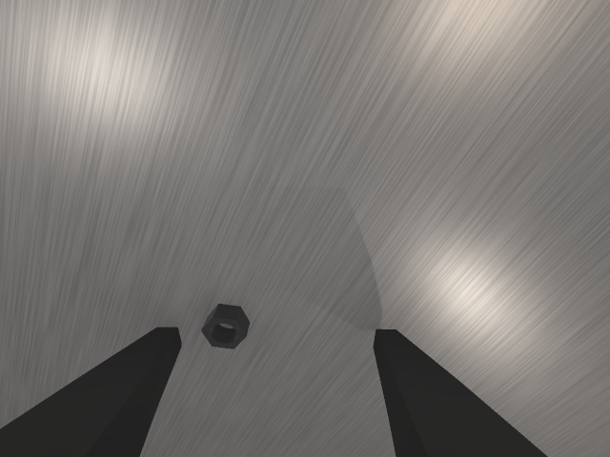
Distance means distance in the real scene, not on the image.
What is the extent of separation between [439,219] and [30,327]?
18.0cm

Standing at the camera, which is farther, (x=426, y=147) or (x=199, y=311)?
(x=199, y=311)

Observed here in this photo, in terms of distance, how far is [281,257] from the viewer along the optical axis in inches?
4.43

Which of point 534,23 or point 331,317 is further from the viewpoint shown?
point 331,317

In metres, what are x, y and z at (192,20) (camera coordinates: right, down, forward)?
(-0.032, -0.058, 0.081)

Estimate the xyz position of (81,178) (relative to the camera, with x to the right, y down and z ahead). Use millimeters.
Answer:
(-77, -17, 100)

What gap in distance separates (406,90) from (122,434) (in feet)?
0.43

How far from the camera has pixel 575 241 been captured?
0.11 metres

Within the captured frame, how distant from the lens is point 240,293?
12.0cm

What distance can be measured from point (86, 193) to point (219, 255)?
0.05 m

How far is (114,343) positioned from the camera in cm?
13.3

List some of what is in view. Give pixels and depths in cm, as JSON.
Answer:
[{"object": "nut", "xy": [225, 333], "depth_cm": 12.5}]

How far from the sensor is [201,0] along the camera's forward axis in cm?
7.9

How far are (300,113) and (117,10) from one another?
5.7cm

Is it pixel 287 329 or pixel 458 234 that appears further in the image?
pixel 287 329

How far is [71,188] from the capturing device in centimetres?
10.2

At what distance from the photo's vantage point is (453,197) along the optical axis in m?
0.10

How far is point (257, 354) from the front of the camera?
0.442 ft
